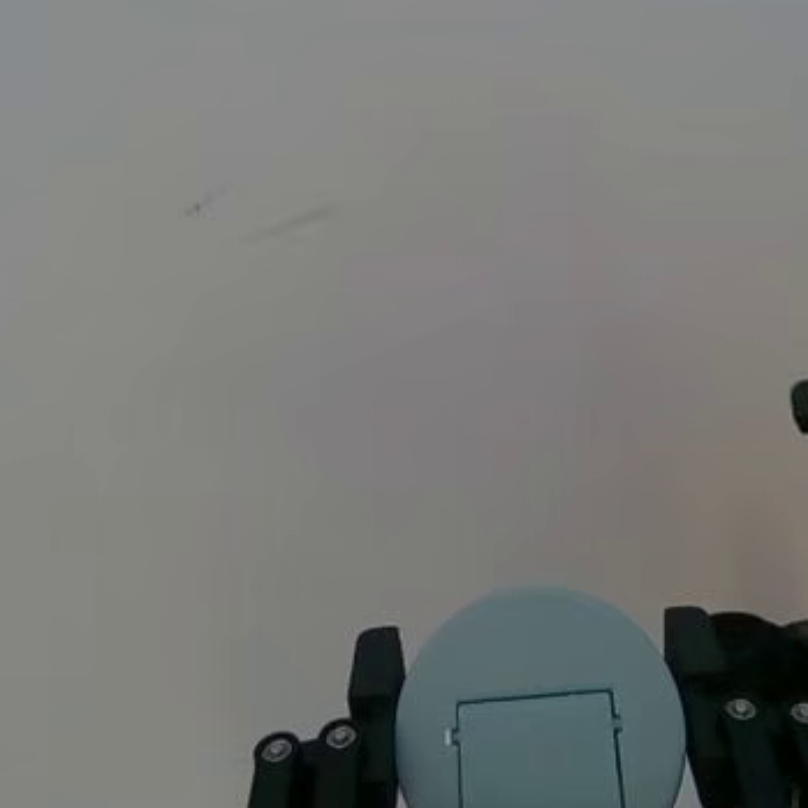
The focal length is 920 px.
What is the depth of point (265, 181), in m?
0.374
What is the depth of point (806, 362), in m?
0.491
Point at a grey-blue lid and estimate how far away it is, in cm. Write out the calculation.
Pixel: (540, 723)
Edge pixels: (396, 730), (679, 707)
Apparent size = sqrt((679 - 396)^2 + (730 - 707)^2) = 284 px
Physical size: about 5.1 cm
Distance from the camera = focal length * physical size / apparent size = 920 * 5.1 / 284 = 16.5 cm
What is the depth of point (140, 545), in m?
0.381
